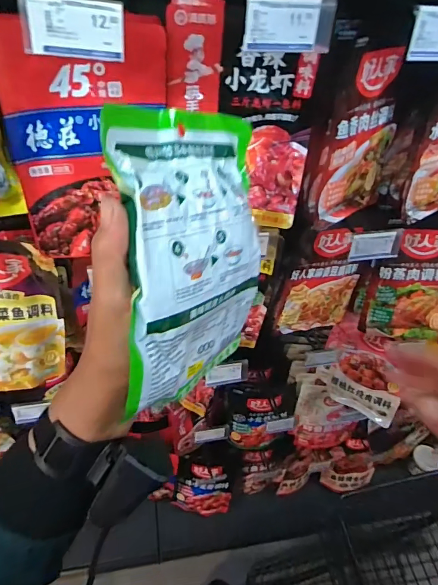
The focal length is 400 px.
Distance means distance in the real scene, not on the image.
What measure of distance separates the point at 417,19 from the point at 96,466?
0.473 metres

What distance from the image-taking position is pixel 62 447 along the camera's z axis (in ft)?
0.921

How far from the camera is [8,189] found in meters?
0.530

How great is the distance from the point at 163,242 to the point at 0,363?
541 mm

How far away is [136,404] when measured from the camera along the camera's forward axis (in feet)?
0.869

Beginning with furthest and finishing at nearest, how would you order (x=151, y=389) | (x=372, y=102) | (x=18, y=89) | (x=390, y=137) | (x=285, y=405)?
(x=285, y=405)
(x=390, y=137)
(x=372, y=102)
(x=18, y=89)
(x=151, y=389)

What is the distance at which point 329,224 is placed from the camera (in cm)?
57.4

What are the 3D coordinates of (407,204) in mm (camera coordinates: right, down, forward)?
(289, -136, 609)

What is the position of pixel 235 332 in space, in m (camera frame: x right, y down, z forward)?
(0.014, 0.035, 0.350)

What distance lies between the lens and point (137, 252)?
0.233 metres

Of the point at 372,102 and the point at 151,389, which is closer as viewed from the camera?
the point at 151,389

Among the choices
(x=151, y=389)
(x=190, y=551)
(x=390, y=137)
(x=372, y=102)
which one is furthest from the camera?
(x=190, y=551)

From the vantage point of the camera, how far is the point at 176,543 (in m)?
1.324

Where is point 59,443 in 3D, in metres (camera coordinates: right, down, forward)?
(-0.112, 0.107, 0.281)

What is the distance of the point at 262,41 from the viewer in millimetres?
349

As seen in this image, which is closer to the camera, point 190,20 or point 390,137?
point 190,20

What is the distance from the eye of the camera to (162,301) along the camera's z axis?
0.250 meters

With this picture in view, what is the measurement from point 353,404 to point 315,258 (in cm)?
45.8

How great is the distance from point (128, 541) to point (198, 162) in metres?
1.371

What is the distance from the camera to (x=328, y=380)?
96.7cm

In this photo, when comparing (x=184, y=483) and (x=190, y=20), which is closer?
(x=190, y=20)

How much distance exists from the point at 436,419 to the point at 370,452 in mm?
1077

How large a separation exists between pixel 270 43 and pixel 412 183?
1.149 feet
